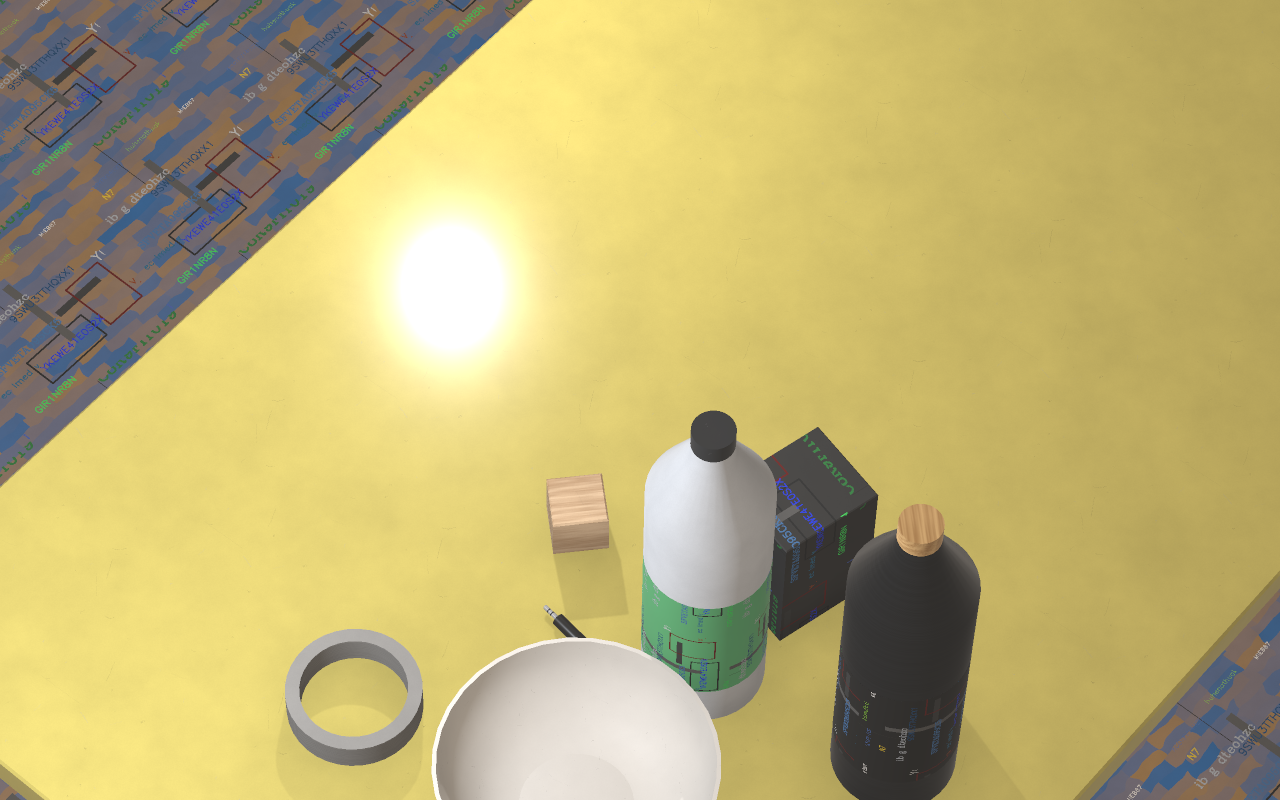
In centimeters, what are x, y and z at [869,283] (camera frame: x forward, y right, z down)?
(339.4, 17.1, -8.7)

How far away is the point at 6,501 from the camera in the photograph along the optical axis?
328.3cm

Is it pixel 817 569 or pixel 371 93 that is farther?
pixel 371 93

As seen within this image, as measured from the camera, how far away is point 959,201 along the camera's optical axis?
343.5 cm

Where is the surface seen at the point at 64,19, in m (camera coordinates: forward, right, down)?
(4.704, -0.594, -0.393)

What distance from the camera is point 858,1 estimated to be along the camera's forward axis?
3.536m

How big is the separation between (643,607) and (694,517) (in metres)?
0.160

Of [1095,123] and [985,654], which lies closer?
[985,654]

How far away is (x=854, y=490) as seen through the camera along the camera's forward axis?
315.1 centimetres

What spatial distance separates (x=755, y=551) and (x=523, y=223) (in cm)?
48.9

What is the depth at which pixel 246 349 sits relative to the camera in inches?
132.13

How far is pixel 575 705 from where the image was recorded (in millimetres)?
3178

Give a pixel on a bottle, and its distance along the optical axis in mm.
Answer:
[904, 661], 2982 mm

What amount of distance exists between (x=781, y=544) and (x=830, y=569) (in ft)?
0.251

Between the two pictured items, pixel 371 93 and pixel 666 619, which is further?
pixel 371 93

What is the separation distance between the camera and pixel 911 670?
9.814 feet

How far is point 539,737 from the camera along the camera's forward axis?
3.175 m

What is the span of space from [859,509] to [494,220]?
1.418 ft
